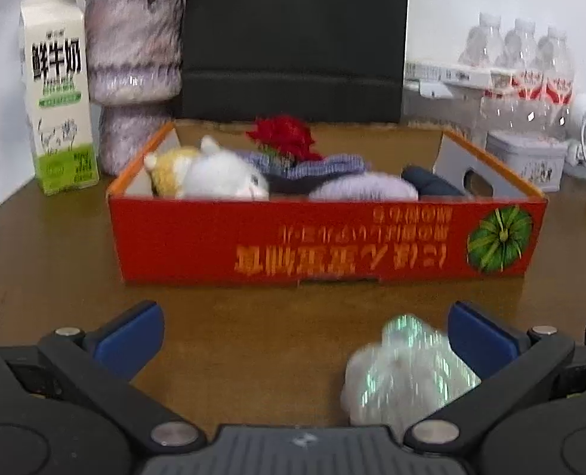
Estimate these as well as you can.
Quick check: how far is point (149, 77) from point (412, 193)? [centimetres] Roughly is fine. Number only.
33
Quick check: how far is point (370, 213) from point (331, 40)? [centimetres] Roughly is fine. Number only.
26
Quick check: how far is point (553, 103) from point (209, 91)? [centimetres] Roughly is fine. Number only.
50
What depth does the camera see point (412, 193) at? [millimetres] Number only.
314
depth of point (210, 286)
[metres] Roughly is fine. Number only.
0.32
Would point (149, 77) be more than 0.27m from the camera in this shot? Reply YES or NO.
YES
